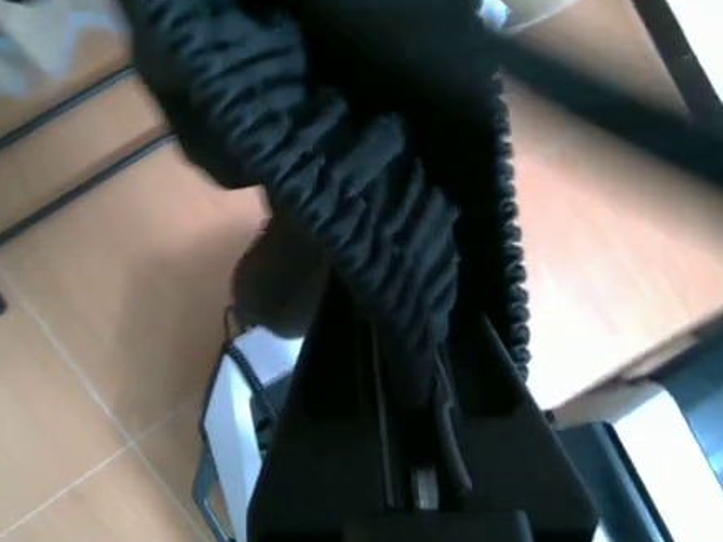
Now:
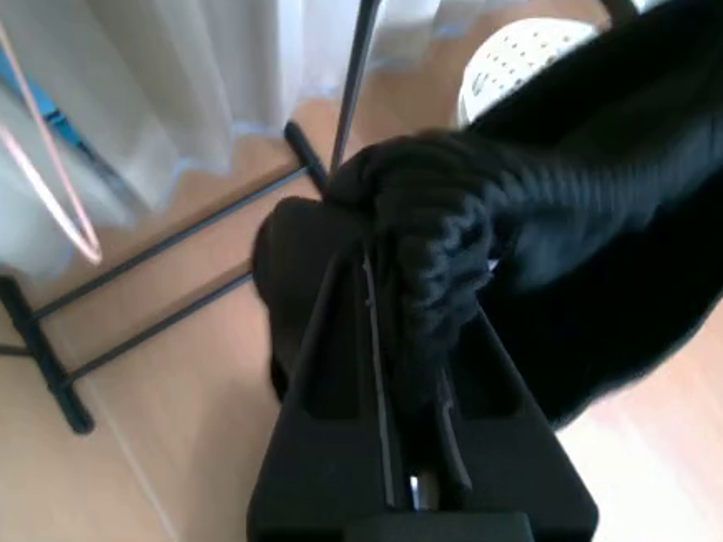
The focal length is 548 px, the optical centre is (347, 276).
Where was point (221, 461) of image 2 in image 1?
[149, 334]
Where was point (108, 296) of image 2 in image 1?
[3, 167]
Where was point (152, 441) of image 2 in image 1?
[72, 318]
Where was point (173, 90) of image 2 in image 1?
out of view
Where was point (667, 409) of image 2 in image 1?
[583, 264]
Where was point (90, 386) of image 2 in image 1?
out of view
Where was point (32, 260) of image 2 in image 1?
out of view
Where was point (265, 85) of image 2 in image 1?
out of view
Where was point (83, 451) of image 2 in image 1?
out of view
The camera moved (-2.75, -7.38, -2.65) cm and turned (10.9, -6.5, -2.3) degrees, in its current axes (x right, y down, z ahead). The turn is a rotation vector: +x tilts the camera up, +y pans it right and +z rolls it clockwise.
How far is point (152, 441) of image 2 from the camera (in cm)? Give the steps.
In image 1: (72, 318)
Lens distortion: small
Corrected for the turn = (72, 318) rotated by (-10.9, 6.5, 2.3) degrees = (136, 411)
Shift in y = 411 − 441 = -30 px
Pixels from centre = 411 − 276 = 135 px
Depth = (focal length × move down − pixels from centre × move ahead) / shift = (548 × (-7.38) − 135 × (-2.65)) / (-30) = (-4044.24 − (-357.75)) / (-30) = -3686.49 / (-30) = 122.9 cm
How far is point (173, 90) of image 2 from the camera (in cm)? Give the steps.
In image 1: out of view, so can't triangulate
Depth ≈ 94.9 cm
